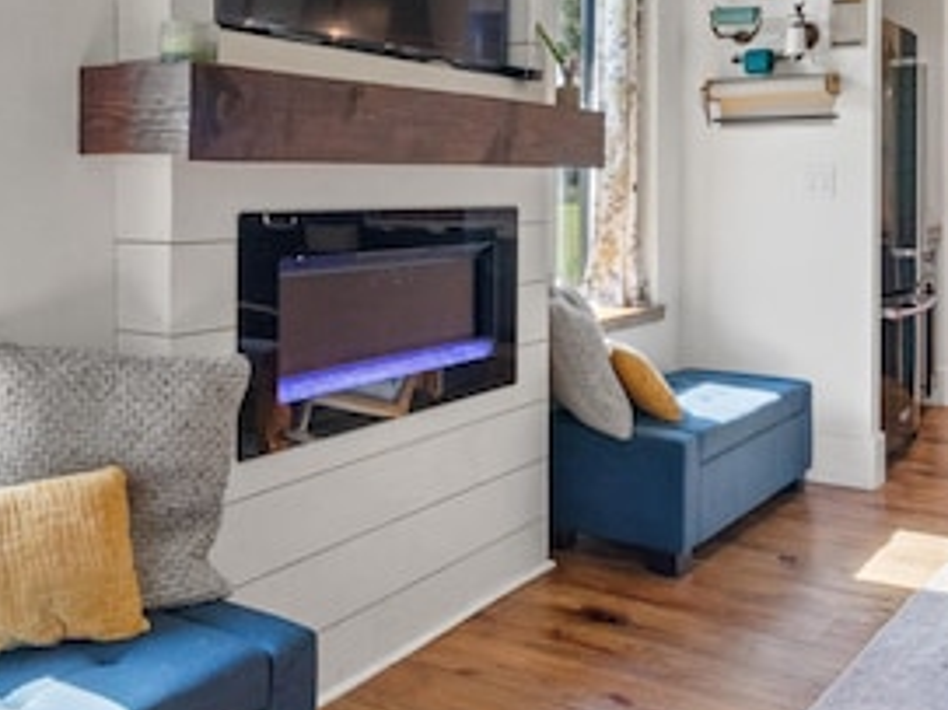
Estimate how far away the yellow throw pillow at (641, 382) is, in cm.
374.2
